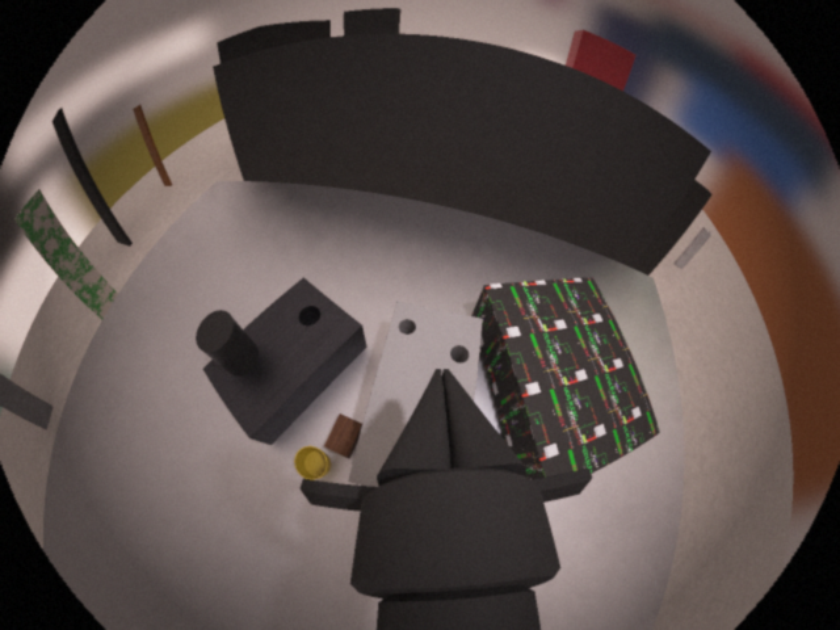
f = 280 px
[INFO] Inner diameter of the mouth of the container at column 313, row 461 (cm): 3.5
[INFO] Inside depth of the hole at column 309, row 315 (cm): 2.9
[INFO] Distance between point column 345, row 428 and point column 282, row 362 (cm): 10.0
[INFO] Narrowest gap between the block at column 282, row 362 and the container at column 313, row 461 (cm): 3.8
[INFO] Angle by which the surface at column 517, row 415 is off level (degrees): 90
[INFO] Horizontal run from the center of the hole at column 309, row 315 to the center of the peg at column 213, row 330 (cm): 9.8
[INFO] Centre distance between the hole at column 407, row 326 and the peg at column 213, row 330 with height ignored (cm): 19.7
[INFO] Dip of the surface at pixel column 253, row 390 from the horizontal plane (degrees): 0
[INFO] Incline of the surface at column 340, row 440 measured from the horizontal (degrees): 0
